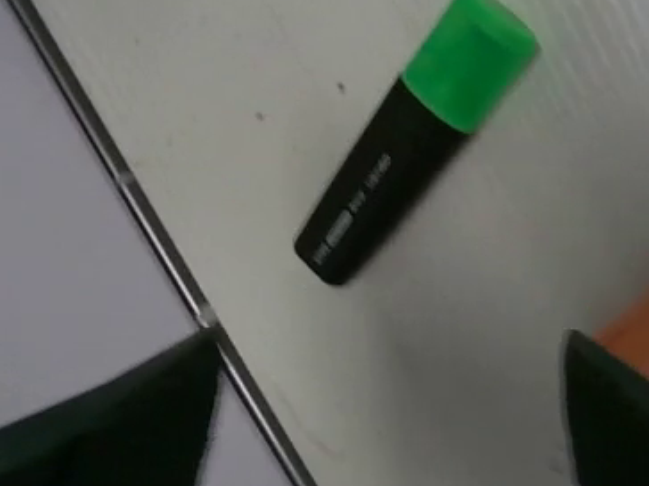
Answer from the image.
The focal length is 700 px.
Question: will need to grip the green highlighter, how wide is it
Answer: Around 25 millimetres, I'd say.

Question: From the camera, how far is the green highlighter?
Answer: It's 188 millimetres away.

